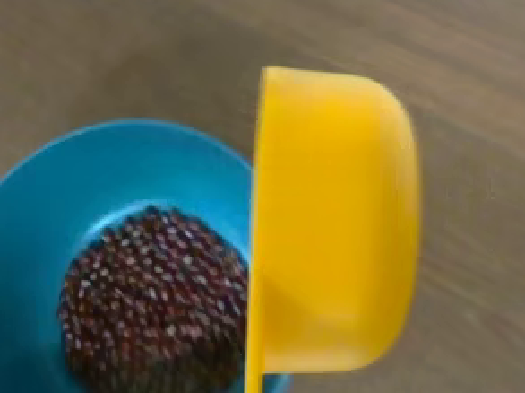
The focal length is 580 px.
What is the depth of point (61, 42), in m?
0.423
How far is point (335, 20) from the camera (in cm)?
39.7
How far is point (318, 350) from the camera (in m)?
0.105
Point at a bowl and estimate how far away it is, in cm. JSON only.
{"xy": [124, 165], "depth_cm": 30.3}
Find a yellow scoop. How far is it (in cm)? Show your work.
Pixel: (334, 157)
Edges: (329, 370), (342, 76)
Apparent size = √((342 - 329)² + (370 - 76)²) = 294 px
Actual size ≈ 5.7 cm
Distance from the camera = focal length × actual size / apparent size = 580 × 5.7 / 294 = 11.2 cm
